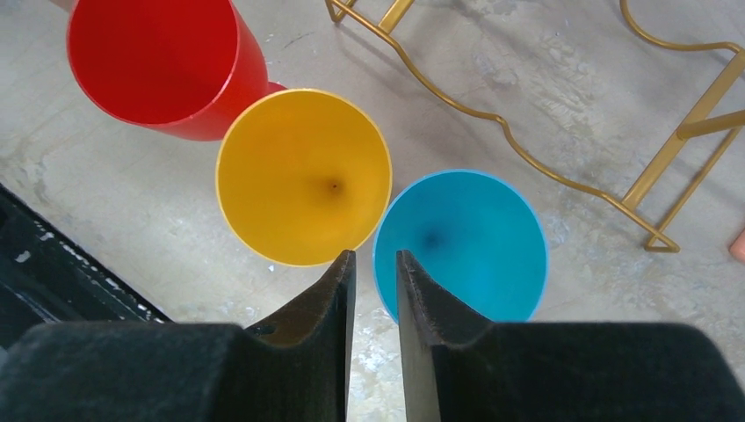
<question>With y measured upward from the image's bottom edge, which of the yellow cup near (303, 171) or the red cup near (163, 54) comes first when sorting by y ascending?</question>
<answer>the yellow cup</answer>
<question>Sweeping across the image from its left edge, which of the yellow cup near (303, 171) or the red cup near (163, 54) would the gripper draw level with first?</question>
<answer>the red cup</answer>
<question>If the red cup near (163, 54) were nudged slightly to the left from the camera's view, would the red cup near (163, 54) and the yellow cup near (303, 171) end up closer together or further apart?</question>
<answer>further apart</answer>
